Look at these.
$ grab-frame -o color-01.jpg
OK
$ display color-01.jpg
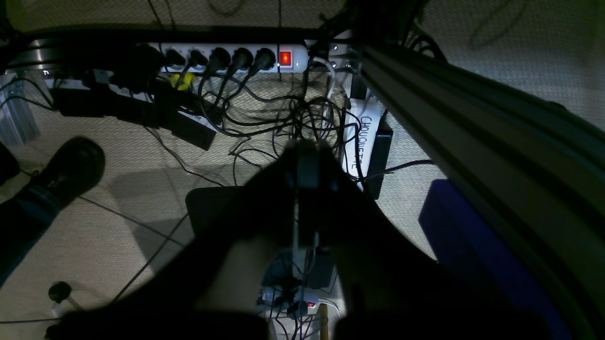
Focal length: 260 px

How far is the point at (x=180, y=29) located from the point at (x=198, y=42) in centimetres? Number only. 5.4
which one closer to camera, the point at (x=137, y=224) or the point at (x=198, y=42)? point at (x=198, y=42)
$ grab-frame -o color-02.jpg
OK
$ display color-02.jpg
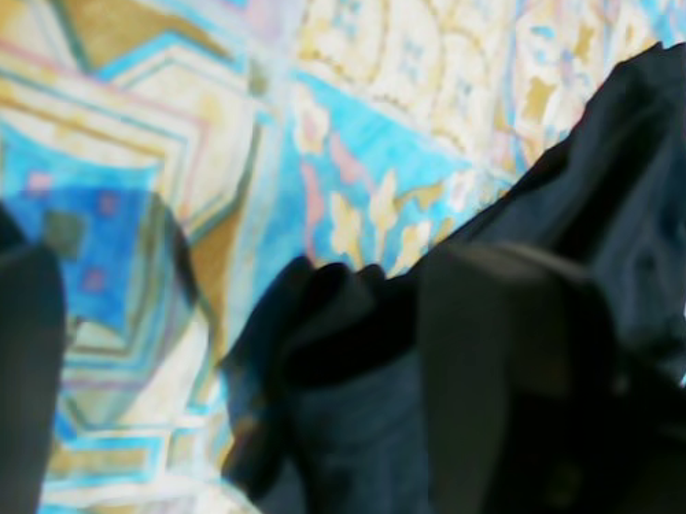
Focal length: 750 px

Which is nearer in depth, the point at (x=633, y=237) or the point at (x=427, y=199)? point at (x=427, y=199)
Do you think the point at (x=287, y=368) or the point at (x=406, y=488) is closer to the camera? point at (x=287, y=368)
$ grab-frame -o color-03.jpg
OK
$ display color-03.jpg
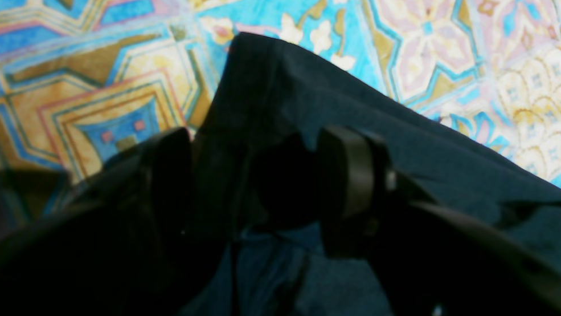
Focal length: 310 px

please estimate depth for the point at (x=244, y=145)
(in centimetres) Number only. 12.3
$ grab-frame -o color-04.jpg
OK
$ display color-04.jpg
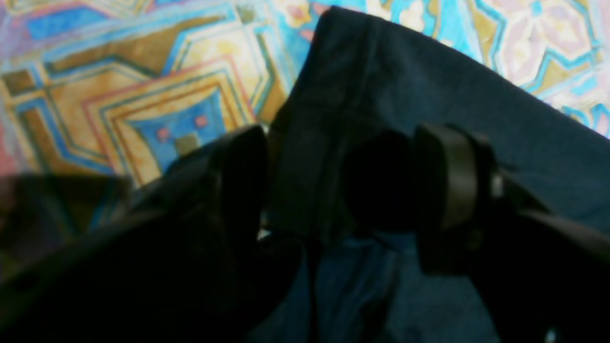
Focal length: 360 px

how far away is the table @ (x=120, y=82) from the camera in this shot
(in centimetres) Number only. 12.8
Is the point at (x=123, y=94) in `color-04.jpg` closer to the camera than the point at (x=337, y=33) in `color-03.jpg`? Yep.
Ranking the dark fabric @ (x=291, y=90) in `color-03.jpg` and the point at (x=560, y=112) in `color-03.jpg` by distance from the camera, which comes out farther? point at (x=560, y=112) in `color-03.jpg`
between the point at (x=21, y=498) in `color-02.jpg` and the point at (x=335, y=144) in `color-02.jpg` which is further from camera point at (x=335, y=144) in `color-02.jpg`
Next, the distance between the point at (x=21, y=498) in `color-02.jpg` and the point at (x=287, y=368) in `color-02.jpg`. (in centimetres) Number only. 8.0
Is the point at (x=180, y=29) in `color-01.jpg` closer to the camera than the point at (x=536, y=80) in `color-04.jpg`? Nope.
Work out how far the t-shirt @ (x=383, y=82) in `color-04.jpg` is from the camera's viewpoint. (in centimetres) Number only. 13.1
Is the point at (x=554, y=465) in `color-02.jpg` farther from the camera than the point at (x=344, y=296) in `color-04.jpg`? Nope.
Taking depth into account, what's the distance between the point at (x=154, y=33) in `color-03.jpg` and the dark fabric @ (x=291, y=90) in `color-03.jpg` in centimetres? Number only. 6.3
